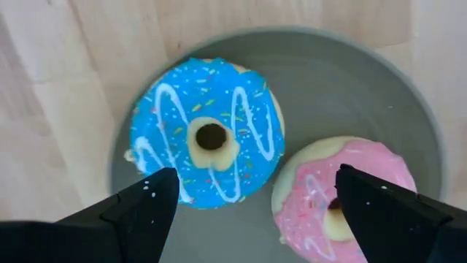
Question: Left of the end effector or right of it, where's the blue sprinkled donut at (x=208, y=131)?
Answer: Going by the photo, left.

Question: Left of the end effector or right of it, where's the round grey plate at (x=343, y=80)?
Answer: Going by the photo, right.

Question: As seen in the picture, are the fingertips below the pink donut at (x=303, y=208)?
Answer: No.

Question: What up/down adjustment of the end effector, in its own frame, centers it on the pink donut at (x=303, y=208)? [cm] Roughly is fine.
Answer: The gripper's vertical error to the pink donut at (x=303, y=208), expressed in its own frame, is 3 centimeters down.

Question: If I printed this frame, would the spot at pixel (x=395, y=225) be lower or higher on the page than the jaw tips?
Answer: The spot at pixel (x=395, y=225) is lower in the frame.

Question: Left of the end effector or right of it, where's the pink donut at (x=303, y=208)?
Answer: Going by the photo, right.

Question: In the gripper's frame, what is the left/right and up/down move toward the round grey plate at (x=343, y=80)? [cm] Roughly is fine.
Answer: It's 5 centimeters right and 4 centimeters up in the gripper's frame.

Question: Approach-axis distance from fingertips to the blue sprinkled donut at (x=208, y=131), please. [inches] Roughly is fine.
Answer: Around 1 inch forward.

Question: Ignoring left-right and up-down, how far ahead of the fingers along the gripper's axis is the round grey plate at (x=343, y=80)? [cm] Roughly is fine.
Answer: Approximately 4 centimeters.

